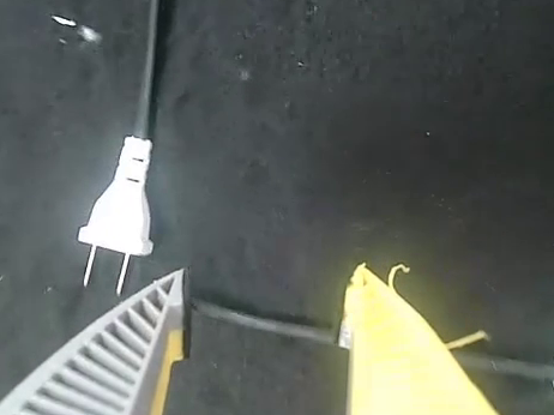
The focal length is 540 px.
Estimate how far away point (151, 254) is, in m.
0.193
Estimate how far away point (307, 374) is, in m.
0.188
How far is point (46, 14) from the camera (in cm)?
19.0
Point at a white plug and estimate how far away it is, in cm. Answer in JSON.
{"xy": [119, 220], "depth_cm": 18.3}
